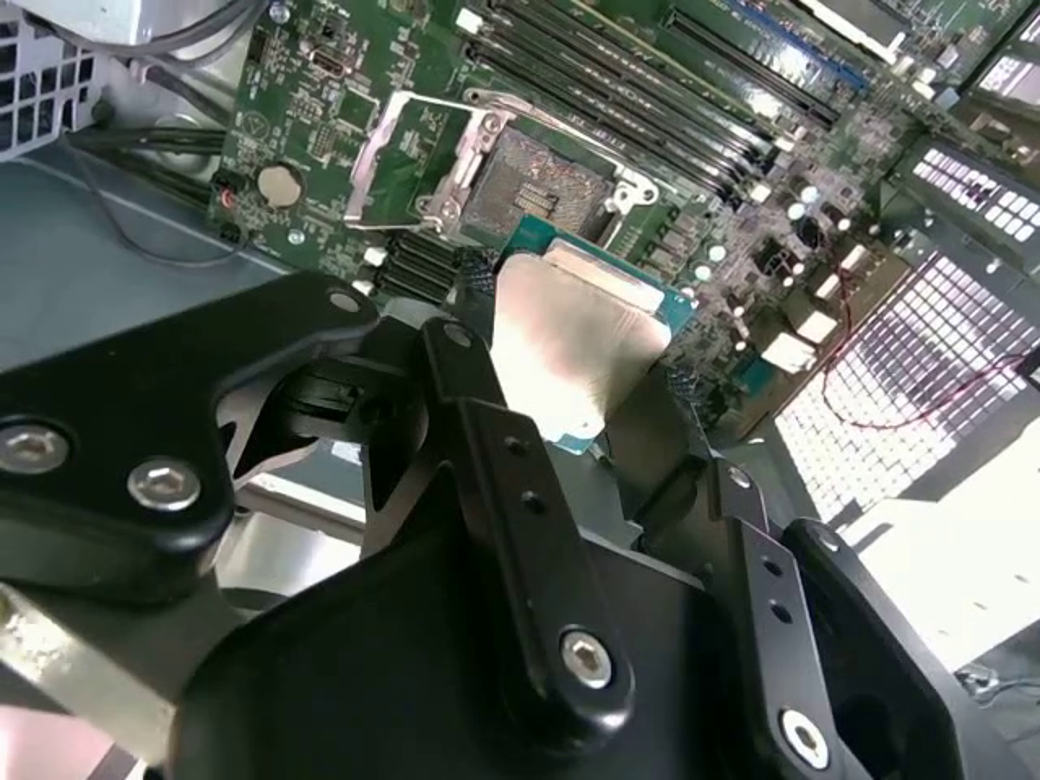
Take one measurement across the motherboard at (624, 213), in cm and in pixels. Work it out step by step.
True size ≈ 32.7 cm
Edges: (212, 213), (873, 213)
Apparent size = 873 - 212 = 661 px
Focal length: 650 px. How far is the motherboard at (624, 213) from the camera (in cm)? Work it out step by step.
Distance from the camera = focal length × true size / apparent size = 650 × 32.7 / 661 = 32.2 cm
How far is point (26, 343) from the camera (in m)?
0.22
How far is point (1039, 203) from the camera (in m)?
0.22
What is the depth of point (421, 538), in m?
0.07
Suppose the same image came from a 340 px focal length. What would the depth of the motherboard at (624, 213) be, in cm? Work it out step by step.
Distance from the camera = focal length × true size / apparent size = 340 × 32.7 / 661 = 16.8 cm
